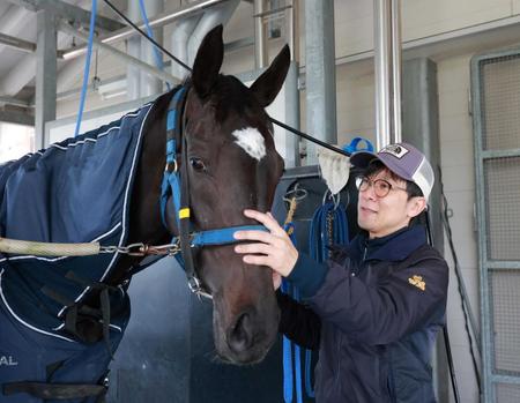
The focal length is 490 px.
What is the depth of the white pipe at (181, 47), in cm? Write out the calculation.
Edge pixels: (192, 16), (179, 78)
Physical size ≈ 39.0 cm
Apparent size = √((192 - 179)² + (78 - 16)²) = 63 px
Depth = focal length · physical size / apparent size = 490 · 39.0 / 63 = 303.3 cm
